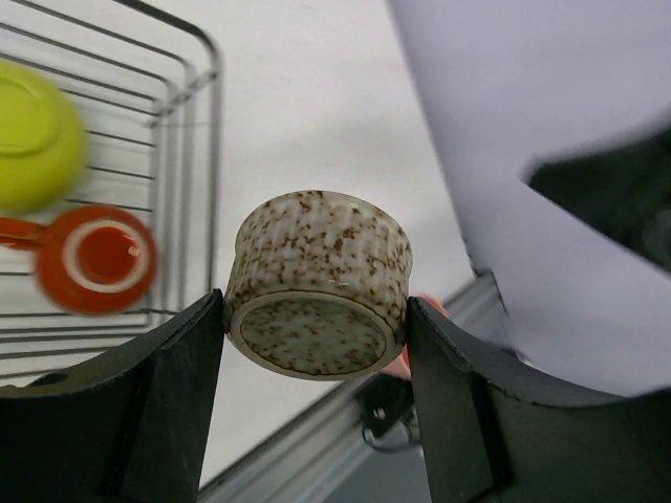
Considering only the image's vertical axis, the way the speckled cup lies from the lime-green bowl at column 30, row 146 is down.
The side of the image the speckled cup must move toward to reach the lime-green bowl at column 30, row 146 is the left.
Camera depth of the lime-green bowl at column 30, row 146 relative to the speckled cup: farther.
